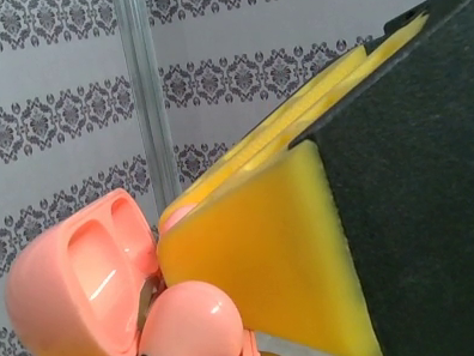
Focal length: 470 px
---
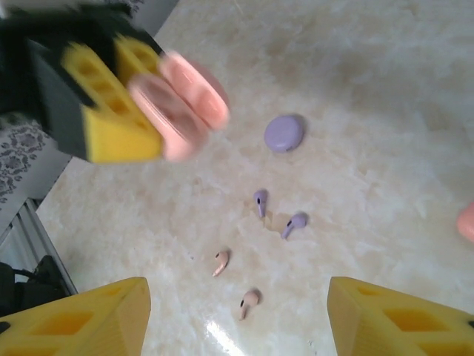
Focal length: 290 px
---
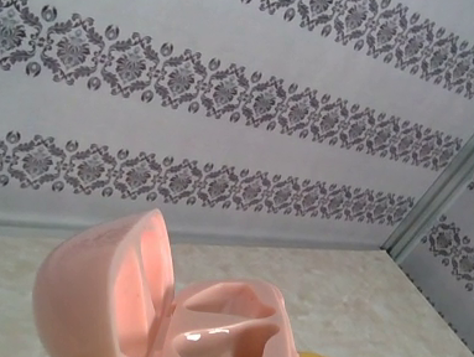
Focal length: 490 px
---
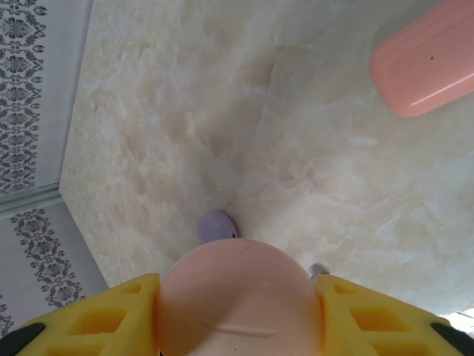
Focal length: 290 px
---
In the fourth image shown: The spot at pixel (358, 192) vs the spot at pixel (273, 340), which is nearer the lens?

the spot at pixel (273, 340)

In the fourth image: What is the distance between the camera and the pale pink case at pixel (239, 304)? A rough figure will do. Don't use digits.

seven centimetres

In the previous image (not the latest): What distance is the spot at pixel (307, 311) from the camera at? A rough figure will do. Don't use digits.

sixty-five centimetres

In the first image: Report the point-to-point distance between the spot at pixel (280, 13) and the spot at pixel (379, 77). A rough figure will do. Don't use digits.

sixty-four centimetres

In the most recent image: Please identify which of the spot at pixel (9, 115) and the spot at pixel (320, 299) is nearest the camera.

the spot at pixel (320, 299)

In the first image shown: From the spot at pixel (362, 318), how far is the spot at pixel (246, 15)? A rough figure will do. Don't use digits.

sixty-seven centimetres

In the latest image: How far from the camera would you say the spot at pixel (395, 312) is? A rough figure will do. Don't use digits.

seven centimetres

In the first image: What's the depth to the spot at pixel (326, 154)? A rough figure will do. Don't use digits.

seven centimetres

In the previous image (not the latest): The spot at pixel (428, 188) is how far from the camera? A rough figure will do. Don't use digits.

ninety centimetres

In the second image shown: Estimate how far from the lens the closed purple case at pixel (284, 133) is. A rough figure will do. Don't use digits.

thirty-six centimetres

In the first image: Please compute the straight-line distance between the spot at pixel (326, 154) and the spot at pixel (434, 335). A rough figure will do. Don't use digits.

three centimetres

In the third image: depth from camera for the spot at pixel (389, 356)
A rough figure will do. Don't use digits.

sixty-five centimetres

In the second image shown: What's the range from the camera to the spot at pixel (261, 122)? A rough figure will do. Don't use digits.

forty-one centimetres

